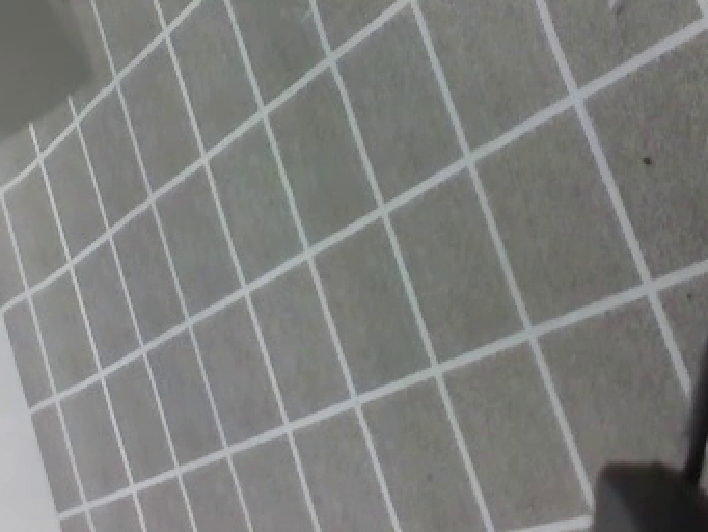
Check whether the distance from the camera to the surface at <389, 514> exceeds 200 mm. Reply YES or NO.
YES
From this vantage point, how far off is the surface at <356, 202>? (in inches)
Roughly 16.0 in from the viewpoint.
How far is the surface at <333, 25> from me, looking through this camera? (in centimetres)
40.2 cm from the camera.
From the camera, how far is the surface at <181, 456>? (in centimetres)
Around 51.6 cm.
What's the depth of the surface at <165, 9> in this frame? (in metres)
Approximately 0.479 m.
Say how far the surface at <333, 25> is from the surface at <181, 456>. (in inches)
It comes to 8.0 in.
